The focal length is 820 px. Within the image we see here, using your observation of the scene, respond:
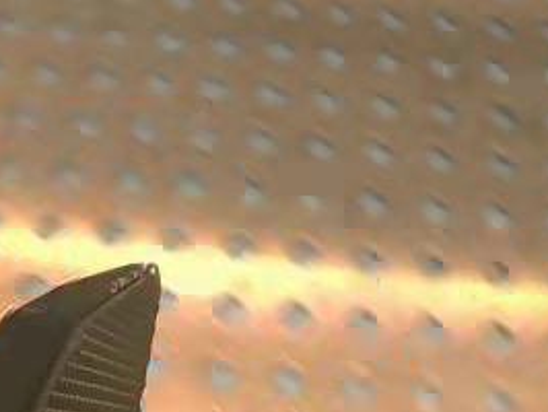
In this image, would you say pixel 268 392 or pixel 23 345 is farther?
pixel 268 392

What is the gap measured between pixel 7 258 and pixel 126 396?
5.68 inches

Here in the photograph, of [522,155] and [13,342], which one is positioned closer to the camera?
[13,342]

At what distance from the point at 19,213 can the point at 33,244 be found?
0.01 m

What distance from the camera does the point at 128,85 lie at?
0.25 meters

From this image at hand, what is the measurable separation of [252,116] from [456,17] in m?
0.07

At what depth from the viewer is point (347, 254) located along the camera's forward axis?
22.3 cm

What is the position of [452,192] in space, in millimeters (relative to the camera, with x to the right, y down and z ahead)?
(51, -4, 231)

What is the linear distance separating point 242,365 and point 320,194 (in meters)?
0.05

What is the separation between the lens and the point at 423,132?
24.1 centimetres

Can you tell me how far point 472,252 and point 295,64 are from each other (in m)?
0.08

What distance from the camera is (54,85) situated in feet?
0.83

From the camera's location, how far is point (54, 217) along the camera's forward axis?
231 mm

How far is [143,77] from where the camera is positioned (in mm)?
253

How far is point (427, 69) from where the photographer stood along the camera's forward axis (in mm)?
251

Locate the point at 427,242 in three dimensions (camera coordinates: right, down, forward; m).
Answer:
(0.043, 0.010, 0.224)

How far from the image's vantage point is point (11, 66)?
256 mm

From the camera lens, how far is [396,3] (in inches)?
10.38

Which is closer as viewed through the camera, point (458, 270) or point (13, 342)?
point (13, 342)

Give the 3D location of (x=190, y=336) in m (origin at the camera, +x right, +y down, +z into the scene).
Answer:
(-0.021, 0.034, 0.213)

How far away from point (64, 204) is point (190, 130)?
0.04m
